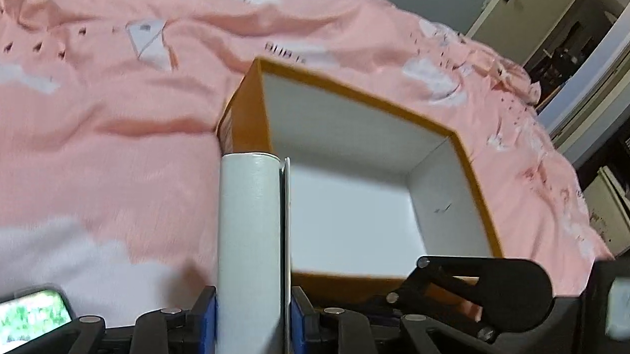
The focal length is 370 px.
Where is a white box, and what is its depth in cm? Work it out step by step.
Position in the image: (250, 258)
Edges: (217, 274), (289, 276)
Apparent span = sqrt((289 - 217)^2 + (276 - 274)^2) = 72 px
True span: about 2.7 cm
Distance from the camera = focal length * true span / apparent span = 370 * 2.7 / 72 = 13.9 cm
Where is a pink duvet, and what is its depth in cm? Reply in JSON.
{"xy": [55, 133], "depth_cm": 25.1}
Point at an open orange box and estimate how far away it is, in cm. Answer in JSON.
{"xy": [466, 170], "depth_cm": 42.8}
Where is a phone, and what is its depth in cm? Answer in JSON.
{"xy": [5, 330], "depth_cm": 13.8}
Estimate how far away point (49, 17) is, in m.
0.38
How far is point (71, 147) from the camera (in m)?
0.26
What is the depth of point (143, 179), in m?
0.26
